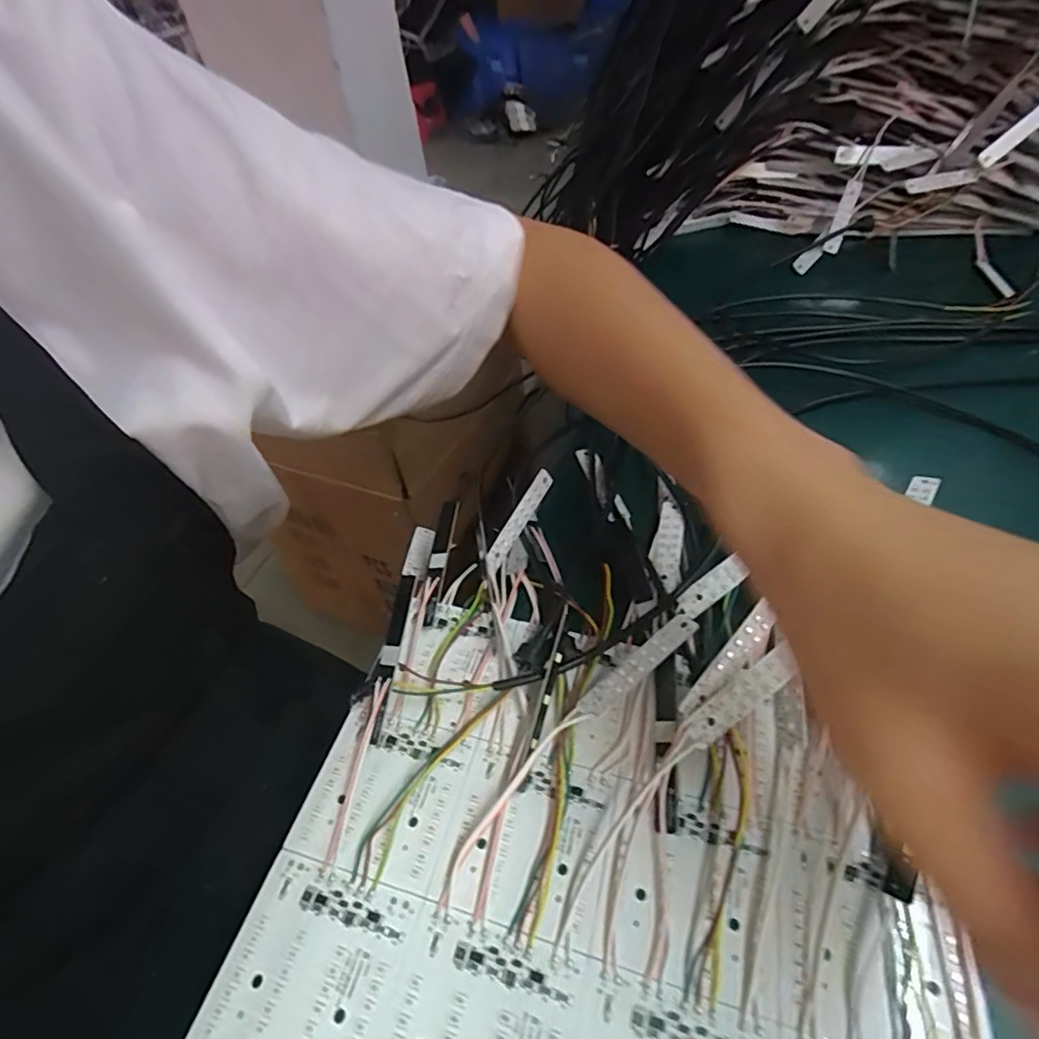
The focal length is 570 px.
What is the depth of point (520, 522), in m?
0.288
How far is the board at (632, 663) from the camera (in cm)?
23.4
